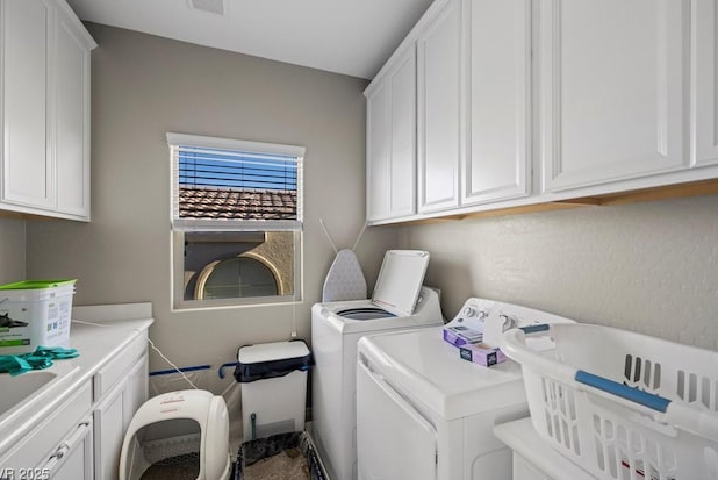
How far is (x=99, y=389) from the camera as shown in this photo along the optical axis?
1.30 meters

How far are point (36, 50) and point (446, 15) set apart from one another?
1924 mm

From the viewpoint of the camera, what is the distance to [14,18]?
1273 mm

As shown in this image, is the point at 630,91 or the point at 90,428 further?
the point at 90,428

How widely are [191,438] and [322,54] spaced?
9.27 ft

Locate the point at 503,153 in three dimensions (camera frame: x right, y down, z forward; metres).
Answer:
(0.58, -0.34, 1.26)

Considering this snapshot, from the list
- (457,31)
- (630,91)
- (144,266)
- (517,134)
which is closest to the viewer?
(630,91)

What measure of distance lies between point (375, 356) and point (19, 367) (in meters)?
1.38

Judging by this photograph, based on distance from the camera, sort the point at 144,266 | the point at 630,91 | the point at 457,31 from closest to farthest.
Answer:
the point at 630,91 < the point at 457,31 < the point at 144,266

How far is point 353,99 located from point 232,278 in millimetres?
1721

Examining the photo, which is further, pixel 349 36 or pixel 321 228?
pixel 321 228

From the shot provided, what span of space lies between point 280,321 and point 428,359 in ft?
4.65

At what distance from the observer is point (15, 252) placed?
174 centimetres

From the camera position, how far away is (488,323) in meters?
1.40

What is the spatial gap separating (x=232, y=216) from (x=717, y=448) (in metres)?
2.40

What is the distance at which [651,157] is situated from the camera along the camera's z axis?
0.83 meters

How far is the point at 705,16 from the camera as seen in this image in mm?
733

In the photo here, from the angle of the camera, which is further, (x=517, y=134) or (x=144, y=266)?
(x=144, y=266)

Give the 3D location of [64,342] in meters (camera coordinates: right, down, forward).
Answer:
(-1.40, 0.49, 1.48)

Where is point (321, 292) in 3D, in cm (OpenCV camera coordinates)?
(-30, 41, 247)

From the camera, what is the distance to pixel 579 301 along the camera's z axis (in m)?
1.32

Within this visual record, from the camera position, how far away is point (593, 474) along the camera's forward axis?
0.74 m

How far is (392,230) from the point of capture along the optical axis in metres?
2.72
